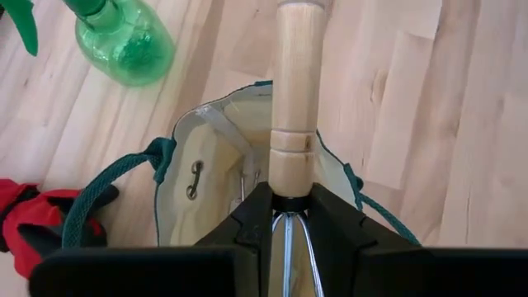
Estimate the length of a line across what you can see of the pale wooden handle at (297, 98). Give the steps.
True span ≈ 1.6 cm
Edge pixels: (273, 97), (318, 99)
Span in pixels = sqrt((318 - 273)^2 + (99 - 97)^2) = 45 px
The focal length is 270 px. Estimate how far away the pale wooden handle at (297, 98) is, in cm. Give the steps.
Distance = focal length * true span / span in pixels = 270 * 1.6 / 45 = 9.6 cm
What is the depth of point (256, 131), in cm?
21.2
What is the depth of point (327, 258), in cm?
7.7
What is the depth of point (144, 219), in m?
0.291
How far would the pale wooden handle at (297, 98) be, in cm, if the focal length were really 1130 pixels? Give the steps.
Distance = focal length * true span / span in pixels = 1130 * 1.6 / 45 = 40.2 cm
